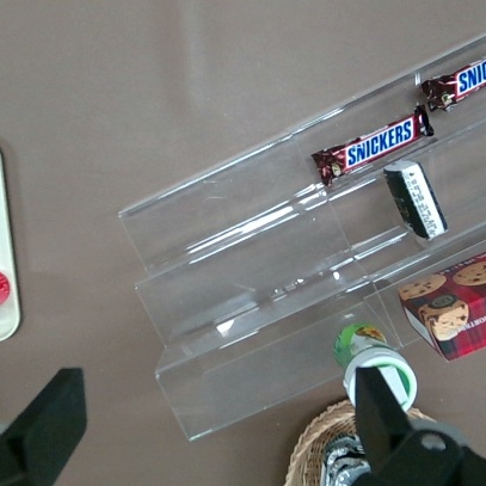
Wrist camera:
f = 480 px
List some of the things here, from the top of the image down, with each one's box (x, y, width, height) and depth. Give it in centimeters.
- brown chocolate bar: [312, 105, 121, 80], 50.7 cm
- small black box: [385, 160, 62, 80], 44.6 cm

